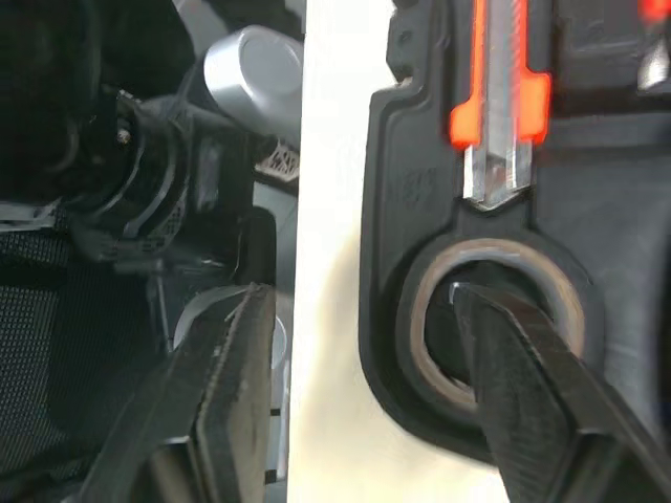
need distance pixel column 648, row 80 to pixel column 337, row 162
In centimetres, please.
10.5 centimetres

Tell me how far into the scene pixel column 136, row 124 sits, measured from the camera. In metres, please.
0.230 metres

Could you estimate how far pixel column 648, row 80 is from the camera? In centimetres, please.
11.2 centimetres

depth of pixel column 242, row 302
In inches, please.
3.3 inches

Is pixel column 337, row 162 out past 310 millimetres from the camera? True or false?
False

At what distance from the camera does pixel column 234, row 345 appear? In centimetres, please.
7.1 centimetres

